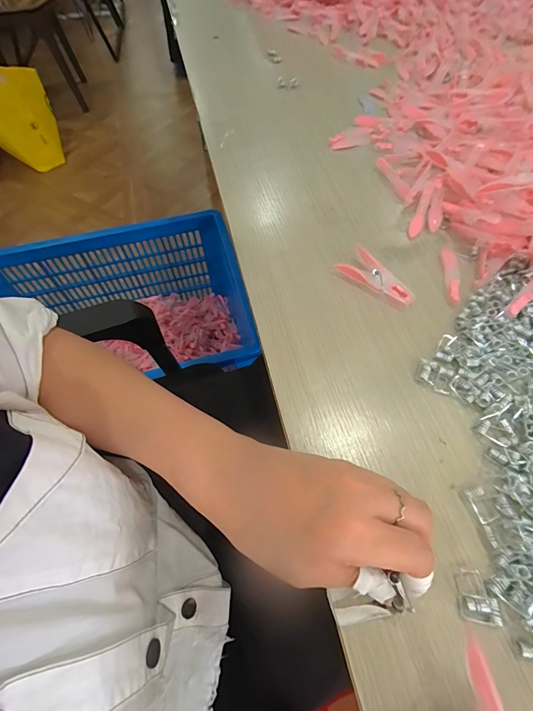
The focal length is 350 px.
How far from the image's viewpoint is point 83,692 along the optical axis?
0.177m

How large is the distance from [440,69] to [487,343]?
51.6 cm

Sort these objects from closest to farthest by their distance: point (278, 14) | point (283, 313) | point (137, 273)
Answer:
point (283, 313) < point (278, 14) < point (137, 273)

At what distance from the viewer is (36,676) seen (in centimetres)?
17.1

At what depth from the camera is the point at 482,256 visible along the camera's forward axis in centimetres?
35.6

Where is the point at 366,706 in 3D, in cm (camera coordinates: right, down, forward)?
(5.6, 19.6, 19.5)

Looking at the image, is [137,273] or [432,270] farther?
[137,273]

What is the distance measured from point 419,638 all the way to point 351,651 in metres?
0.042

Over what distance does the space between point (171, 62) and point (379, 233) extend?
2342mm

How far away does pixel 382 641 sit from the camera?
0.208 m

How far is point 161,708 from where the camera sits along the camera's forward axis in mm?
257

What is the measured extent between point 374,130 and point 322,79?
18.5 cm

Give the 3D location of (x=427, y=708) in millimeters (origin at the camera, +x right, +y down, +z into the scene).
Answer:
(89, 195, 193)

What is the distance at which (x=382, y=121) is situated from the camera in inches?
19.35

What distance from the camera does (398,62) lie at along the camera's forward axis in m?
0.592

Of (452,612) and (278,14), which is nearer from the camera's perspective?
(452,612)

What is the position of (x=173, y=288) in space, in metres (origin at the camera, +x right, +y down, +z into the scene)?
(-0.295, -0.212, 1.113)

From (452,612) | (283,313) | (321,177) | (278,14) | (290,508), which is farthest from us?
(278,14)

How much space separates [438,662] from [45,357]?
328 mm

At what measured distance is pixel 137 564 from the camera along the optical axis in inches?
9.42

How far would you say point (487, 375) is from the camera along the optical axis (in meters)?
0.288

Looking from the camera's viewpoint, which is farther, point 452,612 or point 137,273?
point 137,273

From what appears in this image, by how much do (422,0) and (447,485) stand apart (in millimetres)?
914
